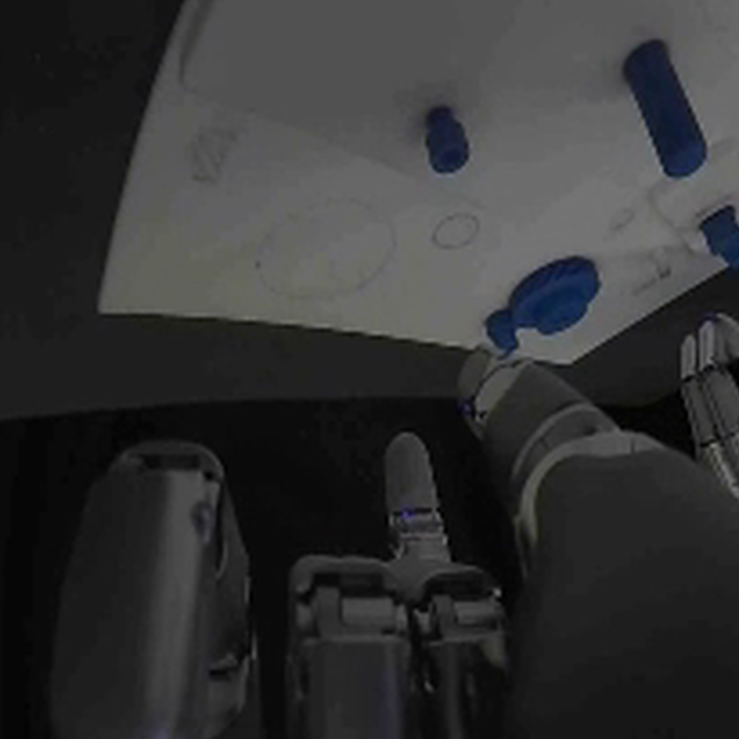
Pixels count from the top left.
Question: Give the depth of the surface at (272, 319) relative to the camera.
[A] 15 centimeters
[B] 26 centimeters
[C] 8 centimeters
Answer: B

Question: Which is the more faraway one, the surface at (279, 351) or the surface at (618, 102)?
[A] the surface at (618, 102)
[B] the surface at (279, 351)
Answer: B

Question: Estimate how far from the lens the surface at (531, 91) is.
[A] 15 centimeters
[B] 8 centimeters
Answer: A

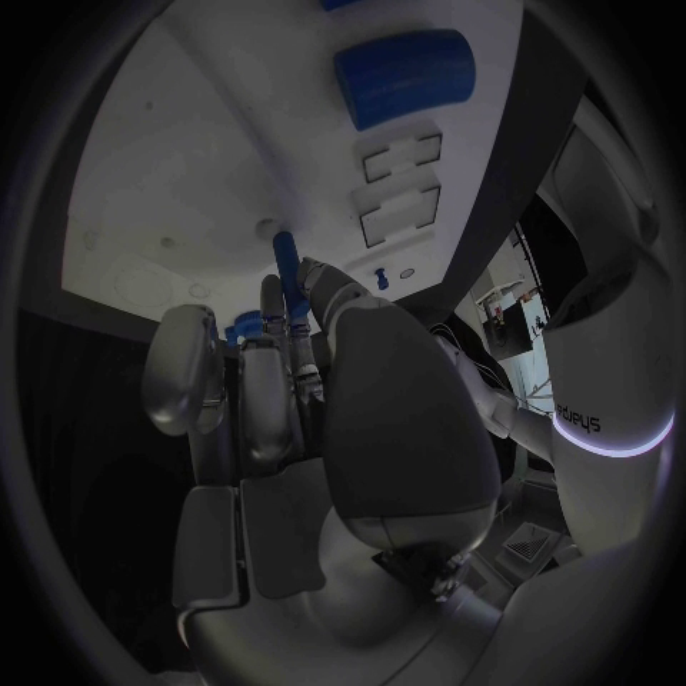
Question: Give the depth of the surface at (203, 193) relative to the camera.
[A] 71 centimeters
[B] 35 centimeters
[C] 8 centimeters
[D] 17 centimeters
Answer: C

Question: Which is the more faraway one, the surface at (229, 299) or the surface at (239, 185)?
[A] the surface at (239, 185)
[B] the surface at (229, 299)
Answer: B

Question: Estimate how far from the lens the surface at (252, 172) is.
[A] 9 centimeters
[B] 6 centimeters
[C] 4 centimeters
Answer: A

